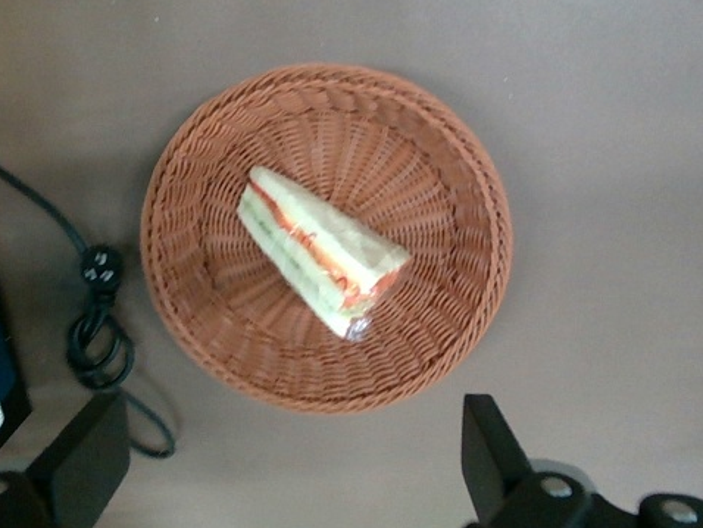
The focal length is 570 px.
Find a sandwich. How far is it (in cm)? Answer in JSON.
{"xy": [316, 249], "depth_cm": 42.2}
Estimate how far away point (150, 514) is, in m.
0.607
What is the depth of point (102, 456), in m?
0.133
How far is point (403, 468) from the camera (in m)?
0.584
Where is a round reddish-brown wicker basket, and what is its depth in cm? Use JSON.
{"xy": [456, 168], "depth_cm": 45.8}
